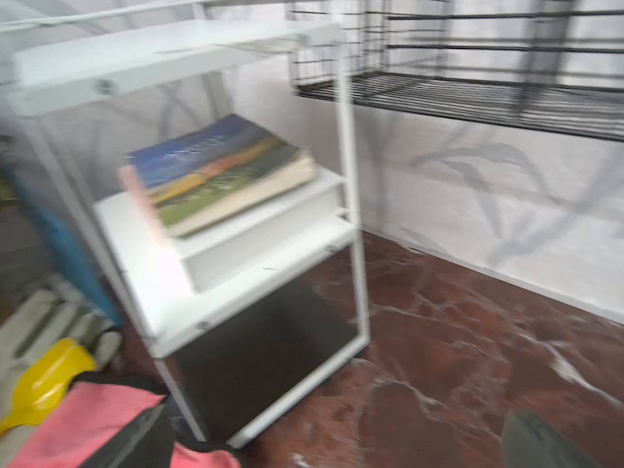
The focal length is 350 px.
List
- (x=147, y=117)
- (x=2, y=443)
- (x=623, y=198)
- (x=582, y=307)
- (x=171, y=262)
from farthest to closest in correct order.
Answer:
(x=147, y=117)
(x=582, y=307)
(x=2, y=443)
(x=623, y=198)
(x=171, y=262)

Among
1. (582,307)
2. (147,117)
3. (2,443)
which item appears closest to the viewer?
(2,443)

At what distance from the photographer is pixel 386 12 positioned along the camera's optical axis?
1.543ft

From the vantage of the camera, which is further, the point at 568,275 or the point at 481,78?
the point at 568,275

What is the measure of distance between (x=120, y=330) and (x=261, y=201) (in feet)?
1.144

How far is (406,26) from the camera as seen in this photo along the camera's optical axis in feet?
1.515

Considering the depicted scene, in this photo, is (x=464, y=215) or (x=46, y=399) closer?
(x=46, y=399)

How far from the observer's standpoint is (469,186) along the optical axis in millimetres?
512

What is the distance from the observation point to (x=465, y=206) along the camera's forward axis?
531 millimetres

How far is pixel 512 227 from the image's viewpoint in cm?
49.6

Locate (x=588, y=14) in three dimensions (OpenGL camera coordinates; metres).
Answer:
(0.279, 0.206, -0.330)

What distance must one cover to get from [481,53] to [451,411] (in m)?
0.390

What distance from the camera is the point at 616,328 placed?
1.363ft

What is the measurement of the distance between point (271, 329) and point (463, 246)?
12.87 inches

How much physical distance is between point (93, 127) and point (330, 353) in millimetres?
551

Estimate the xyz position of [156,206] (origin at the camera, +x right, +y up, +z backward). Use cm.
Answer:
(-14.2, 2.4, -33.7)

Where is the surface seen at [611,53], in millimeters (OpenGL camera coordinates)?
(310, 174, -338)

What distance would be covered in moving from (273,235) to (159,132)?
1.682ft

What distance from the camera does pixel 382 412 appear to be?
38.1 centimetres

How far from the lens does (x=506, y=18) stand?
0.375 meters

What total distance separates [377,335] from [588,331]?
0.854 ft

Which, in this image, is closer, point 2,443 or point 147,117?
point 2,443

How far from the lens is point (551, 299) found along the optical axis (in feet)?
1.527
